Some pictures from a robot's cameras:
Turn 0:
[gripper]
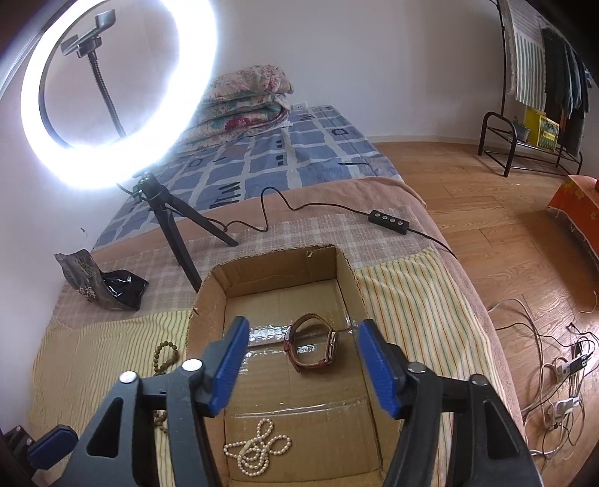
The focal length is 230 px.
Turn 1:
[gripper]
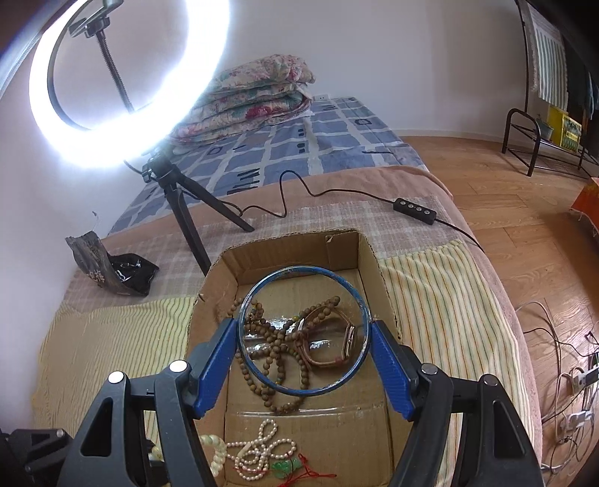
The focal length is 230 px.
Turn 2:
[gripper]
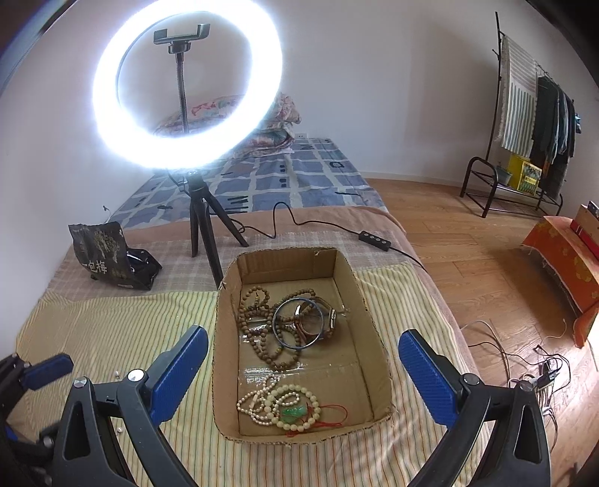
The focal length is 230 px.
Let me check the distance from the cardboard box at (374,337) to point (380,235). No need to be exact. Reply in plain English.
I get 306 mm.

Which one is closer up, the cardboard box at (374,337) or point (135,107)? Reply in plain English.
Going with the cardboard box at (374,337).

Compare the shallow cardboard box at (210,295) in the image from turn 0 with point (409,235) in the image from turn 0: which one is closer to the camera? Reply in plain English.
That's the shallow cardboard box at (210,295) in the image from turn 0.

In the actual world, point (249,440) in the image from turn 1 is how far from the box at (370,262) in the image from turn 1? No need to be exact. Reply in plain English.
Straight line: 209 mm.

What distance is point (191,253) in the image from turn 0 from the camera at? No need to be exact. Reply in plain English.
That's 403 mm.

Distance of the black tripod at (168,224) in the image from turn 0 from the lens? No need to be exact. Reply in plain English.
About 264 mm.

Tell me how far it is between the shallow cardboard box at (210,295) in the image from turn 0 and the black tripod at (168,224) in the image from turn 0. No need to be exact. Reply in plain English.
That's roughly 109 mm.

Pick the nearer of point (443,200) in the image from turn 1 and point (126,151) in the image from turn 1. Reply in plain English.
Looks like point (126,151) in the image from turn 1.

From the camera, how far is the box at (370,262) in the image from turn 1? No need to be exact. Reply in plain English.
That's 219 mm.

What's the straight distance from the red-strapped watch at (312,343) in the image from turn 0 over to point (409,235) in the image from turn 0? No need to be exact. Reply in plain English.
229 mm or so.

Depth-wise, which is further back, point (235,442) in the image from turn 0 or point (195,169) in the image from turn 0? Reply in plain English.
Probably point (195,169) in the image from turn 0.

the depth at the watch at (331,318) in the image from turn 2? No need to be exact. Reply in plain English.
I'd estimate 294 mm.

